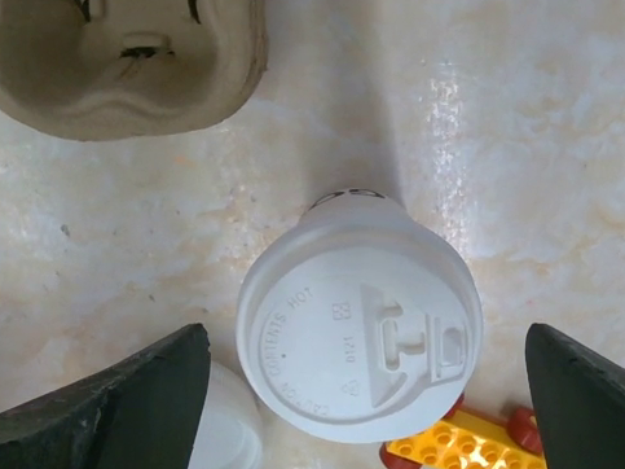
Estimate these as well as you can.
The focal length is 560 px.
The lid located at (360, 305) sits 4.0 centimetres from the gripper's fingertips.
